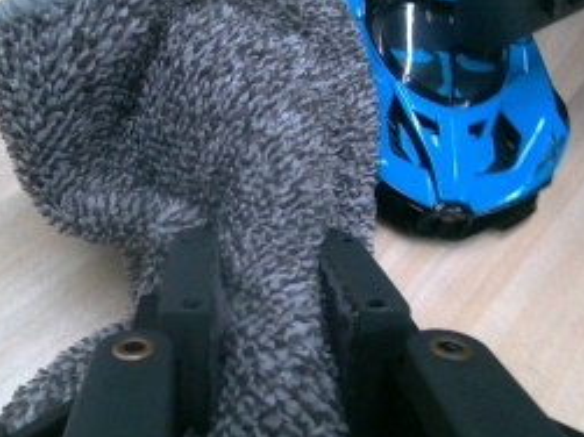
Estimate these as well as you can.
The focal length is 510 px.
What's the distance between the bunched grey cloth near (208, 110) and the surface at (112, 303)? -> 5.9 cm
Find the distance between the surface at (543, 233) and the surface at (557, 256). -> 0.8 cm
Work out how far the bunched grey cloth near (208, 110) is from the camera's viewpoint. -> 9.0 cm
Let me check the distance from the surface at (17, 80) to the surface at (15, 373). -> 6.6 cm
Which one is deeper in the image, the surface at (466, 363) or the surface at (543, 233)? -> The surface at (543, 233)
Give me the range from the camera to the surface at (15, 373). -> 10.7 cm
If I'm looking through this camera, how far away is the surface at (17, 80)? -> 8.5 cm
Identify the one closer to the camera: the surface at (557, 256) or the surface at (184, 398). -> The surface at (184, 398)
